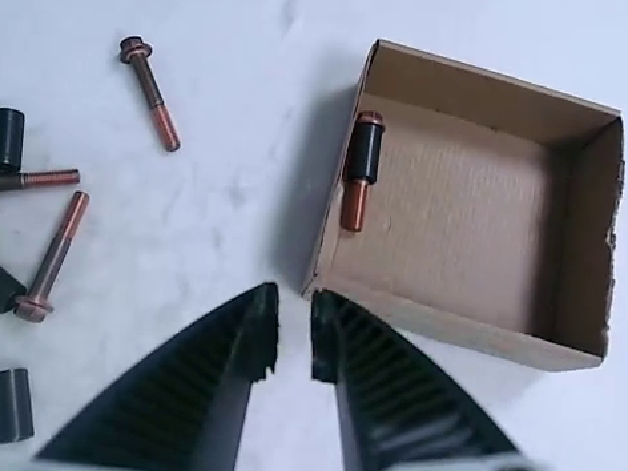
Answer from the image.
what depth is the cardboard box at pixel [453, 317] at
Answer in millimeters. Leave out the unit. 296
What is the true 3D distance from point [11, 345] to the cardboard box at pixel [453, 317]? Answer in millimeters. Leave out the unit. 224
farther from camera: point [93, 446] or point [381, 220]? point [381, 220]
